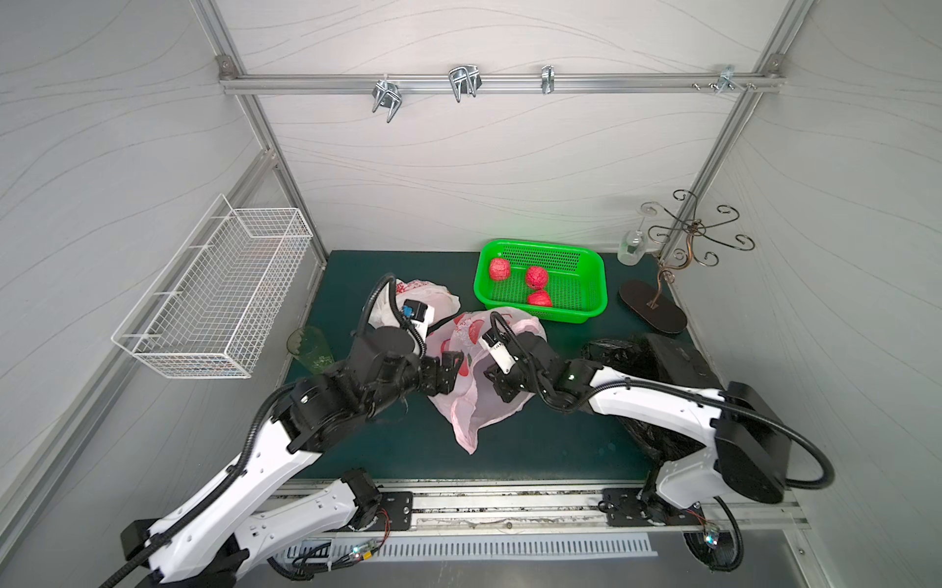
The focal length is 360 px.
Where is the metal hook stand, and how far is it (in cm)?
(695, 230), 85.8 cm
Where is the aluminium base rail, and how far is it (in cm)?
(468, 502), 76.7 cm
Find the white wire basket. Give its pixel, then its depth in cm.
(245, 262), 77.9 cm
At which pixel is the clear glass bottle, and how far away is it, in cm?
(632, 248), 97.8 cm
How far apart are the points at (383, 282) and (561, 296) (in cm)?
77.2
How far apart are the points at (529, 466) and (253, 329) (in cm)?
63.2
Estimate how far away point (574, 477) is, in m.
0.802
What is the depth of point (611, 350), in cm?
89.6
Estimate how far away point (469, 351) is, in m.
0.839
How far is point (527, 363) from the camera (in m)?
0.610
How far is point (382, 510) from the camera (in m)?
0.739
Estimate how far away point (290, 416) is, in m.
0.434
